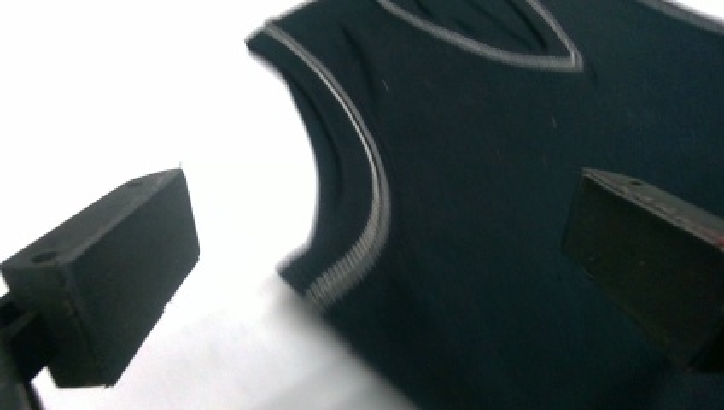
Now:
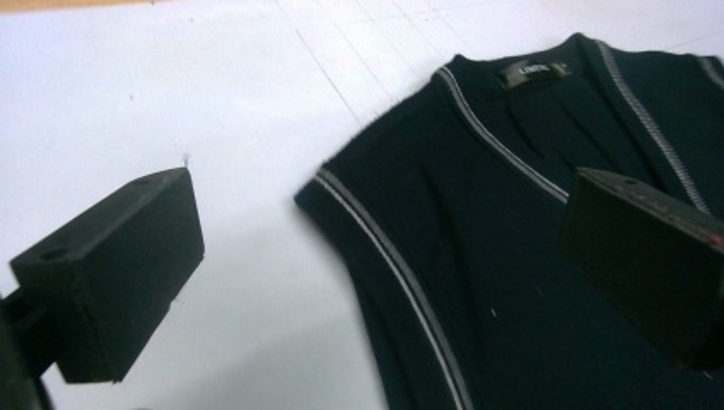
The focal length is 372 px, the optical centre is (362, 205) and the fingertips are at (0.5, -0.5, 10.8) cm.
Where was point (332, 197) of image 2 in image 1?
[279, 41]
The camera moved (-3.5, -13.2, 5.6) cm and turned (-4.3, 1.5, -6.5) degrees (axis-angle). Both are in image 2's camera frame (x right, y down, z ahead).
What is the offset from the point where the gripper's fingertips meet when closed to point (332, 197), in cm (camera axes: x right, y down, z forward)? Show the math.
Same point in image 1: (279, 41)
Lens distortion: small
Corrected for the turn = (279, 41) rotated by (4.3, -1.5, 6.5) degrees = (287, -4)
Parallax in y = -4 - 197 = -201 px
Pixels from centre = -4 - 205 = -209 px
Depth = (focal length × move down - pixels from centre × move ahead) / parallax = (372 × (-13.2) - (-209) × 5.6) / (-201) = (-4910.4 - (-1170.4)) / (-201) = -3740 / (-201) = 18.6 cm
Right of the camera = (x - centre x) × depth / focal length = (332 - 362) × 18.6 / 372 = -1.5 cm
Down from the camera = (y - centre y) × depth / focal length = (197 - 205) × 18.6 / 372 = -0.4 cm
Offset = (right, down, depth) - fingertips = (-1.5, -0.4, 18.6) - (0.5, -0.5, 10.8) = (-2.0, 0.1, 7.8) cm
Between the fingers? no
